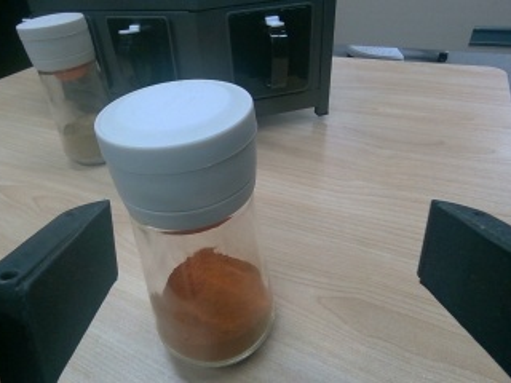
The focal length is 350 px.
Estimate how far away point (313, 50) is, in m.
0.357
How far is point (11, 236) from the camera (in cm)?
27.2
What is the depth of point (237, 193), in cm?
13.4
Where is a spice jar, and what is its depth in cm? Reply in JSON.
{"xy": [55, 39], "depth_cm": 30.3}
